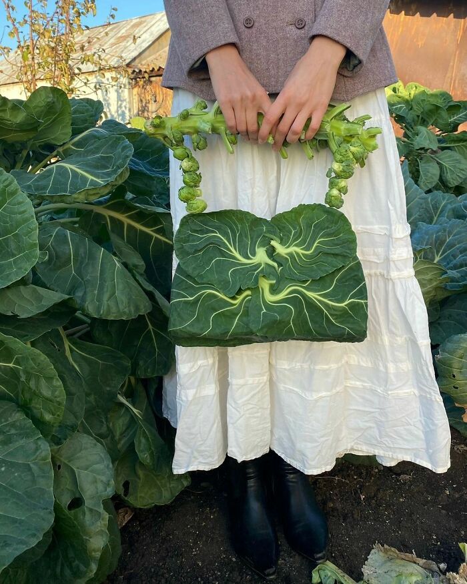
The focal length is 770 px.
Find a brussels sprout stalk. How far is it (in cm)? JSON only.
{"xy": [213, 121], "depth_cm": 118.1}
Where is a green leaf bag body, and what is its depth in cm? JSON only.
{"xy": [267, 278], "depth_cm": 121.4}
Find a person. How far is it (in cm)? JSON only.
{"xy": [298, 376], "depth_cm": 132.2}
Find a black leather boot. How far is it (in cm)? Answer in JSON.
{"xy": [252, 516], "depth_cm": 140.1}
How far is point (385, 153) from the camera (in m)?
1.237
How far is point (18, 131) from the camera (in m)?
1.451
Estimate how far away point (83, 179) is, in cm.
136.5
